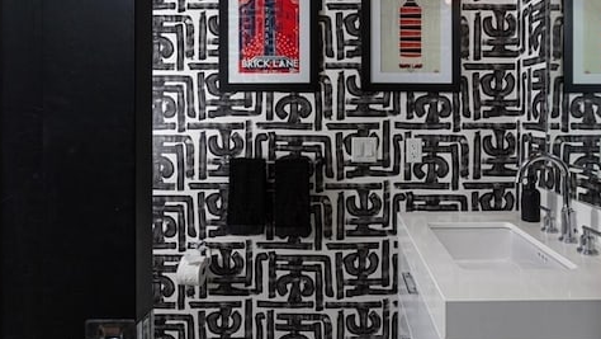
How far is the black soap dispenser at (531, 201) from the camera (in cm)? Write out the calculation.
Opposite edges: (530, 173), (530, 222)
Physical span ~ 19.9 cm
Span in the image = 222 - 173 = 49 px
Focal length ~ 570 px
Depth = focal length * physical span / span in the image = 570 * 19.9 / 49 = 231.5 cm
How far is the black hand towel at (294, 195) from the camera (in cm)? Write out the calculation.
Opposite edges: (293, 155), (291, 236)
Physical span ~ 37.3 cm
Span in the image = sqrt((293 - 291)**2 + (236 - 155)**2) = 81 px
Depth = focal length * physical span / span in the image = 570 * 37.3 / 81 = 262.5 cm
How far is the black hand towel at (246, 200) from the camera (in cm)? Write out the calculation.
Opposite edges: (249, 157), (246, 234)
Physical span ~ 35.5 cm
Span in the image = sqrt((249 - 246)**2 + (234 - 157)**2) = 77 px
Depth = focal length * physical span / span in the image = 570 * 35.5 / 77 = 262.8 cm
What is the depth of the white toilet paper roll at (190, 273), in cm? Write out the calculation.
Opposite edges: (185, 256), (185, 286)
Physical span ~ 13.4 cm
Span in the image = 286 - 256 = 30 px
Depth = focal length * physical span / span in the image = 570 * 13.4 / 30 = 254.6 cm
